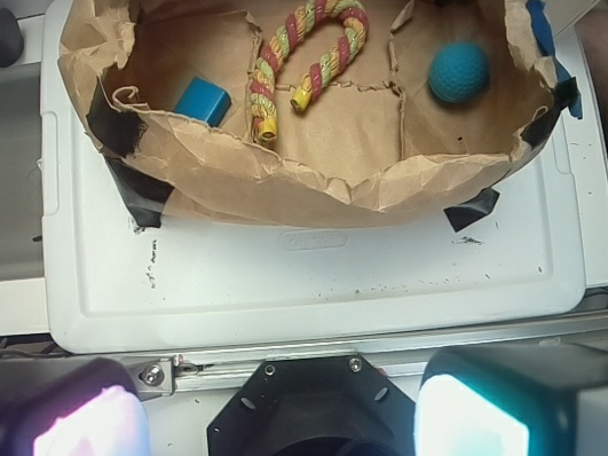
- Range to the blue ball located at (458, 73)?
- 27.2cm.
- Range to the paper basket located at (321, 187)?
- 15.7cm.
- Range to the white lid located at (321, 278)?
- 27.8cm.
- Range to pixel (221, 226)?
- 27.8cm.
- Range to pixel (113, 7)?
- 18.9cm.
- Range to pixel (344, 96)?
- 29.3cm.
